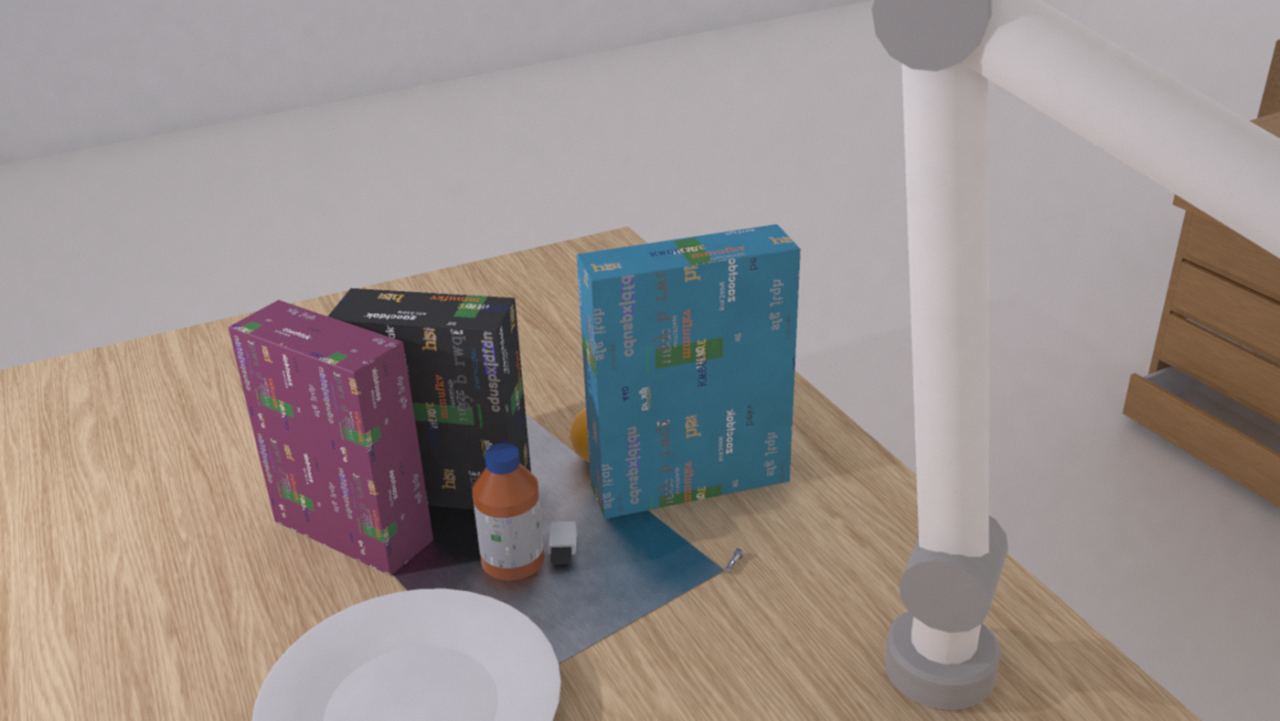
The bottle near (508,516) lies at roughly 106cm from the camera.
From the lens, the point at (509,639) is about 101cm away.
